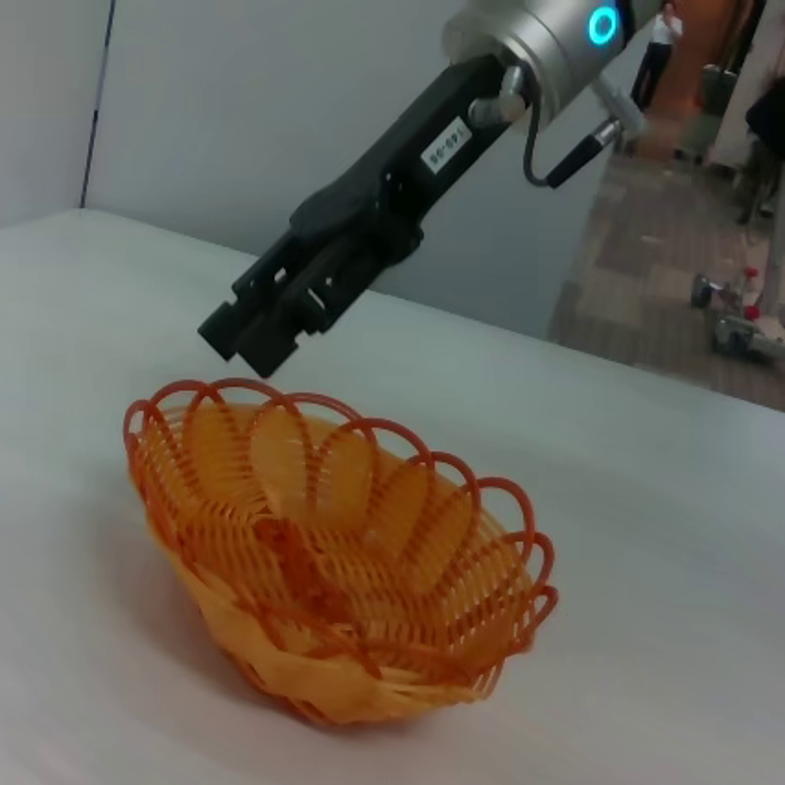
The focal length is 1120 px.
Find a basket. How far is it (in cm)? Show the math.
Location: (336, 564)
Opposite edges: (127, 459), (516, 654)
Apparent size = sqrt((516 - 127)^2 + (654 - 459)^2) = 435 px
True size ≈ 13.8 cm
Distance from the camera = focal length * true size / apparent size = 1120 * 13.8 / 435 = 35.5 cm
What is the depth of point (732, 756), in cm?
36.3
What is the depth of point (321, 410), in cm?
55.9
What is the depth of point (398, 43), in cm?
75.4
